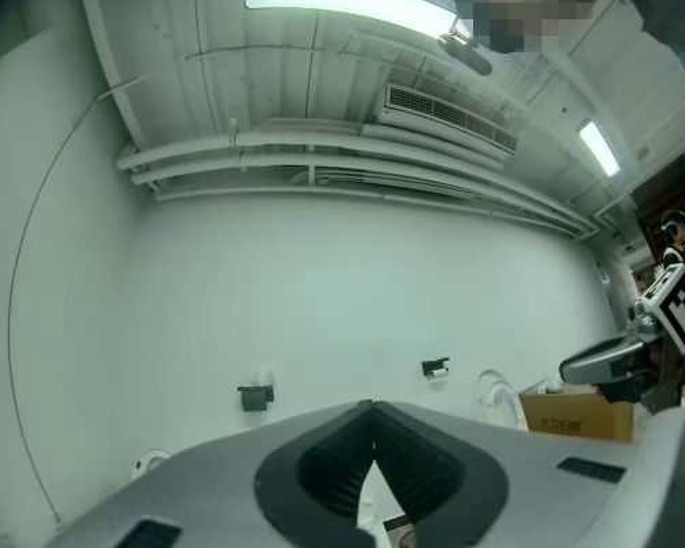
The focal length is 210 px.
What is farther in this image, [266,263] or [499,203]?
[499,203]

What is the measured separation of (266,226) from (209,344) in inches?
37.55

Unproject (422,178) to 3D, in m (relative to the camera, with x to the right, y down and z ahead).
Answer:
(0.681, -0.853, 1.661)

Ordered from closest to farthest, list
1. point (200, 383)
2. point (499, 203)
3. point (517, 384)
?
point (200, 383) < point (517, 384) < point (499, 203)

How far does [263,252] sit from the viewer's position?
1.509 m

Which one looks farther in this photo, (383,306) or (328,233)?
(328,233)

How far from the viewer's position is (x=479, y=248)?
1854 millimetres

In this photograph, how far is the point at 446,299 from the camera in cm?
153.2

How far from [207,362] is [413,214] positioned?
6.744 ft

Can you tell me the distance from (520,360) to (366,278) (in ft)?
5.206

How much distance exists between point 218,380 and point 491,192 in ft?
9.277

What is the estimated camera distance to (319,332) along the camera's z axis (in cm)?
129.9

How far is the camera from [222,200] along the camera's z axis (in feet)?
5.551

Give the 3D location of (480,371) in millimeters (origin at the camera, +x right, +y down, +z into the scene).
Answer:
(1066, 744, 1282)

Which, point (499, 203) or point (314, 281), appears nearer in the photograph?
point (314, 281)

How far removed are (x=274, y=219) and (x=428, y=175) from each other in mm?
1349

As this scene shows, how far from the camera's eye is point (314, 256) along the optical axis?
154.6 centimetres

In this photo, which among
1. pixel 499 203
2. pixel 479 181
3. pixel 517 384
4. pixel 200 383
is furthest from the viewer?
pixel 499 203

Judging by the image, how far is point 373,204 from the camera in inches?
73.99

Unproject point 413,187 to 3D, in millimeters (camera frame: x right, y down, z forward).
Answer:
(679, -864, 1912)

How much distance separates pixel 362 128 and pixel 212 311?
164.9 cm

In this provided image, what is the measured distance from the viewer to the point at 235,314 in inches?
50.41

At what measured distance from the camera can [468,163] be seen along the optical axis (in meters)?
1.545
